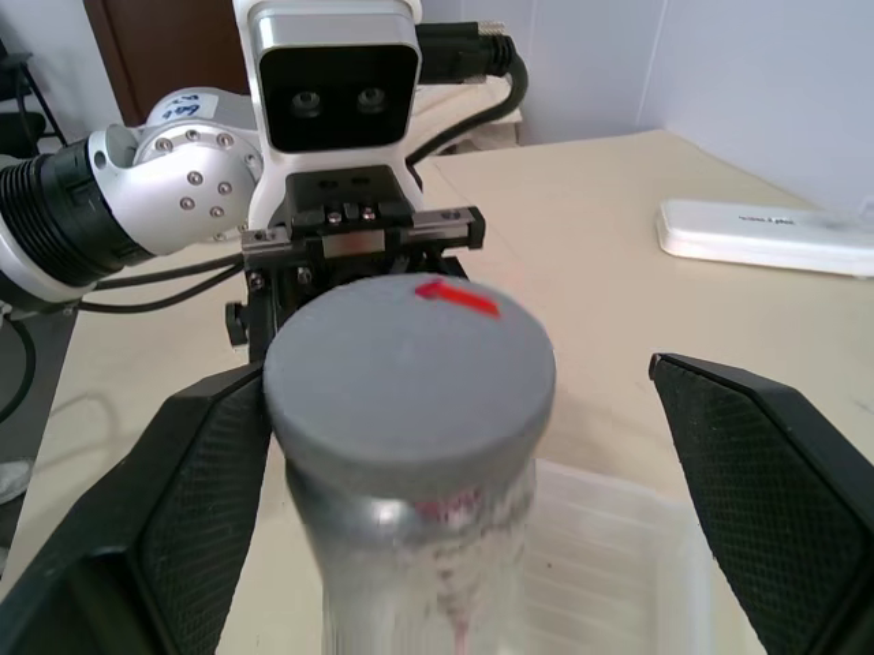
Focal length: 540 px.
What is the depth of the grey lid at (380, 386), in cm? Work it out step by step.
True span ~ 4.6 cm
Endpoints: (265, 386), (553, 386)
Span in the image = 553 - 265 = 288 px
Depth = focal length * true span / span in the image = 540 * 4.6 / 288 = 8.6 cm
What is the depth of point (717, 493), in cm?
8.2
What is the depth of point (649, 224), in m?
0.588
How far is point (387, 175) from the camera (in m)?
0.169
